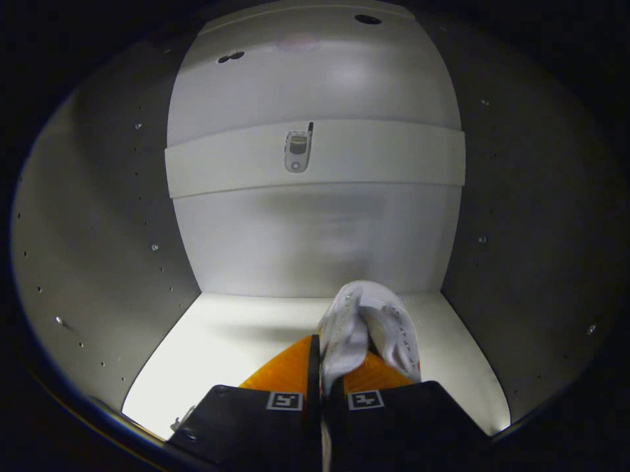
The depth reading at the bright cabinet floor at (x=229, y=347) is 18cm.
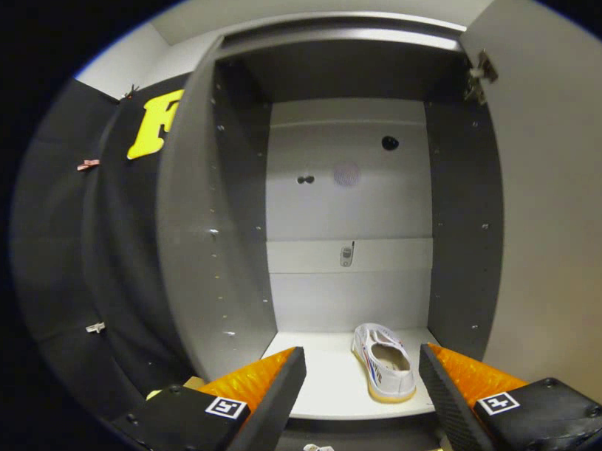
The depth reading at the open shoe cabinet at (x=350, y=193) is 47cm.
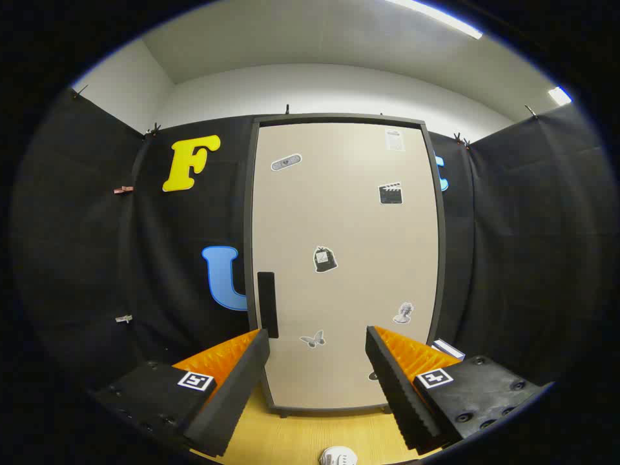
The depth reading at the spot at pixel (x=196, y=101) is 89cm.
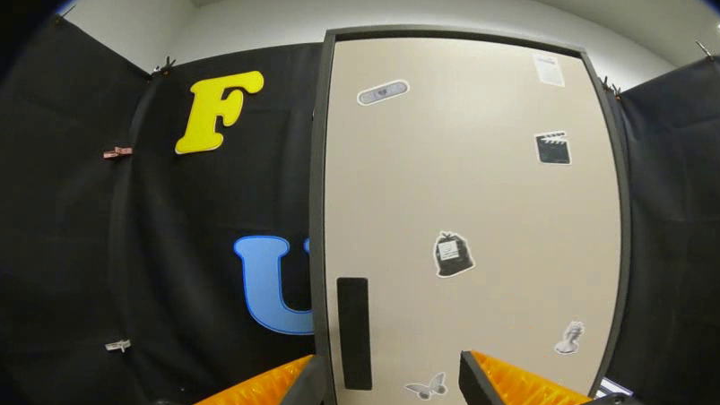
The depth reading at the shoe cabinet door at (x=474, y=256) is 27cm.
